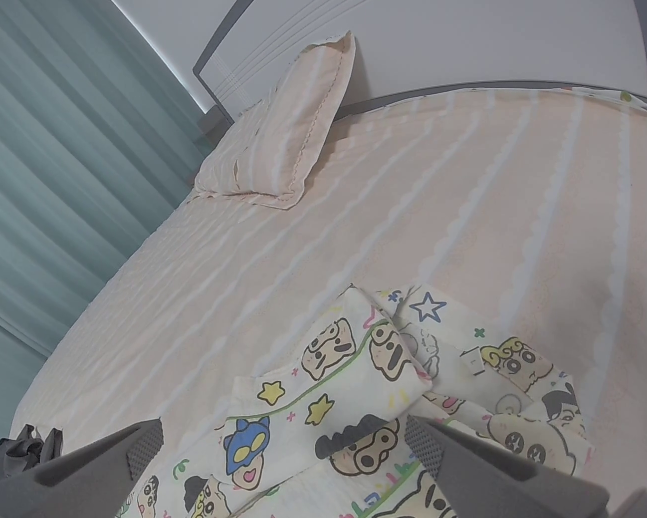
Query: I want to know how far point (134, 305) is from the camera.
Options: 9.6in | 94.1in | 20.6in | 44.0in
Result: 20.6in
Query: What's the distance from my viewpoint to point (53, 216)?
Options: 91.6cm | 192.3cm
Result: 91.6cm
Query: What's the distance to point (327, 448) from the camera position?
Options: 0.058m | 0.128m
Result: 0.128m
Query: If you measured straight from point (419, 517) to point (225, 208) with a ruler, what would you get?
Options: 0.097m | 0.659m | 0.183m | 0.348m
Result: 0.659m
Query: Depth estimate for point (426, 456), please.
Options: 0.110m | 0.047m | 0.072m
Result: 0.072m
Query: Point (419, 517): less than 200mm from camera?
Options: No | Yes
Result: Yes
